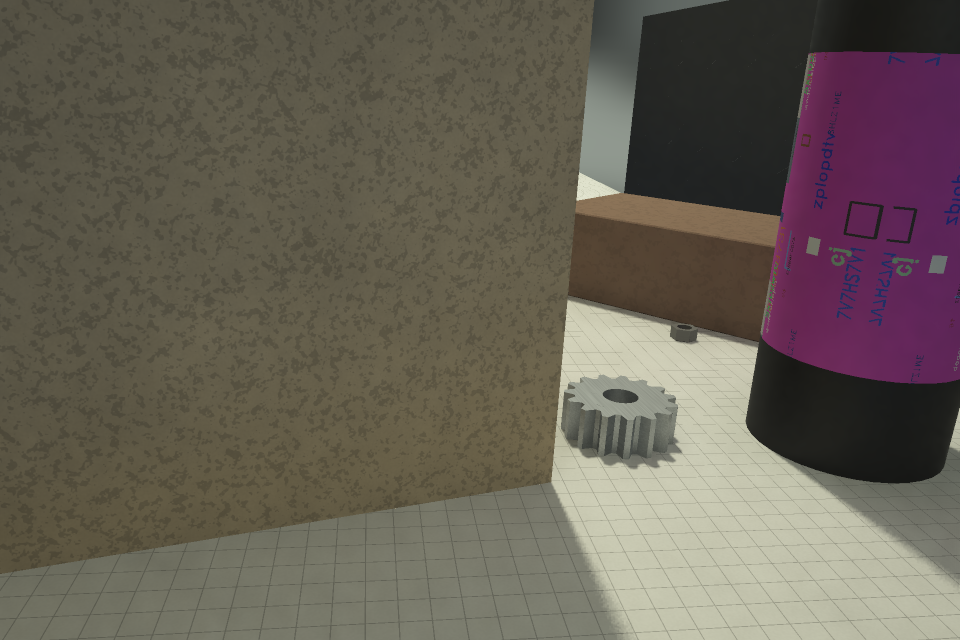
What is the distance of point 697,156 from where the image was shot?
1253 mm

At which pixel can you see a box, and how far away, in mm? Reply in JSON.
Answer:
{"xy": [675, 261], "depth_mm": 454}

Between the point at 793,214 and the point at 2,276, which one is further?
the point at 793,214

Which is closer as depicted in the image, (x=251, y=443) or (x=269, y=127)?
(x=269, y=127)

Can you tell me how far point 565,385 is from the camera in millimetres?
358

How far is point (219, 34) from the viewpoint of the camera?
18.9cm

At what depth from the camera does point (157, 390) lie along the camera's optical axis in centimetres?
21.0

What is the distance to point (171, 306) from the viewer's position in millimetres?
204

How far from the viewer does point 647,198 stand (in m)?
0.565

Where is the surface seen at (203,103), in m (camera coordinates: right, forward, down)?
(-0.070, 0.192, -0.055)

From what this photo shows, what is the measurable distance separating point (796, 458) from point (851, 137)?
0.396ft

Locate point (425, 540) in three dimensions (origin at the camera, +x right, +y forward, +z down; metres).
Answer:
(-0.017, 0.234, 0.067)

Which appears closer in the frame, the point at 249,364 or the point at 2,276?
the point at 2,276

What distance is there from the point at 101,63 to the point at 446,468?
0.502 ft

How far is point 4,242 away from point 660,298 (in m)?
0.359

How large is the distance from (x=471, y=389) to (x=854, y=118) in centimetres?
15.8

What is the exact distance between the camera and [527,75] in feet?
0.729

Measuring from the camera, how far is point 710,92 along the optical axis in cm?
120.7
